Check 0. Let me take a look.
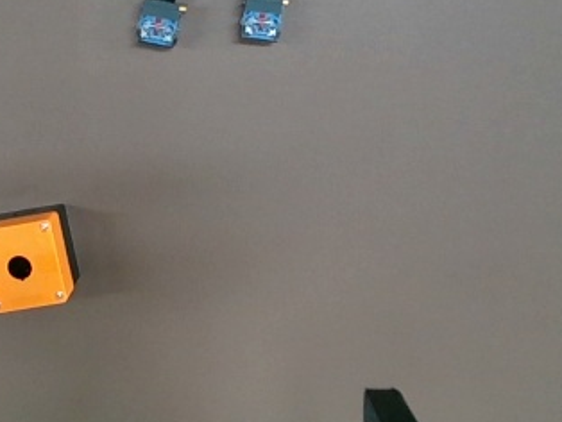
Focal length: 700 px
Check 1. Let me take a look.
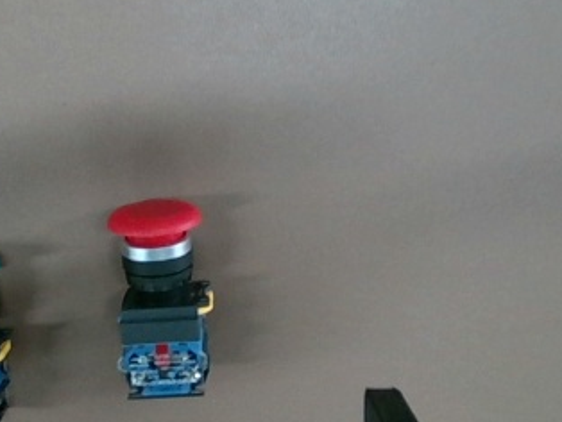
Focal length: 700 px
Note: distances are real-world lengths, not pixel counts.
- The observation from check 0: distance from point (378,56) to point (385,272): 211 mm
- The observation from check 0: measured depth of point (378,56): 648 mm
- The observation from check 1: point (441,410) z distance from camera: 336 mm
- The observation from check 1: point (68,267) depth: 306 mm
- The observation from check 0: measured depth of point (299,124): 656 mm
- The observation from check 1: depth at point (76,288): 309 mm
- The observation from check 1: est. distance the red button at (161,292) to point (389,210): 106 mm
